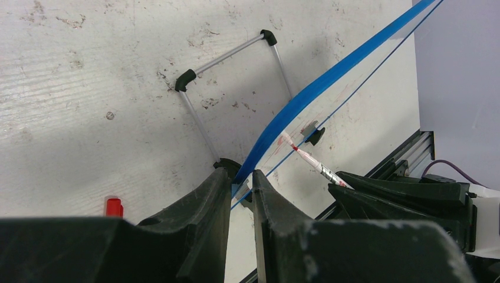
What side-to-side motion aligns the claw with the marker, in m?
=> 0.098 right
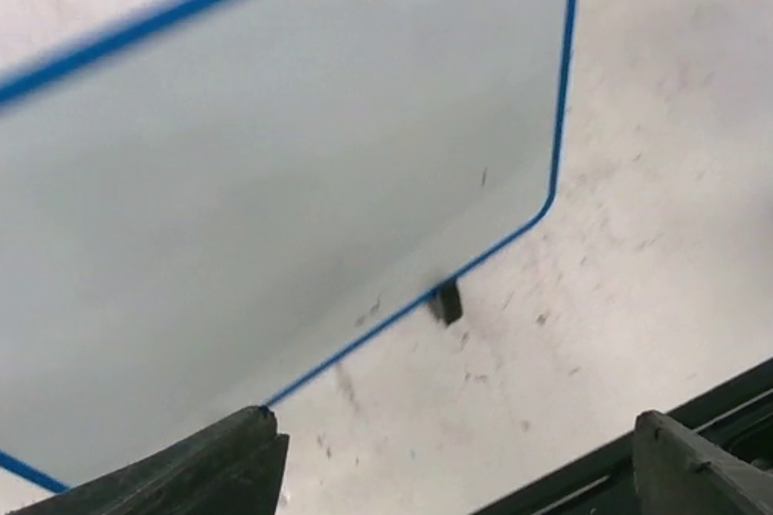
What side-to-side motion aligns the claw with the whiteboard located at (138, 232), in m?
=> 0.115 left
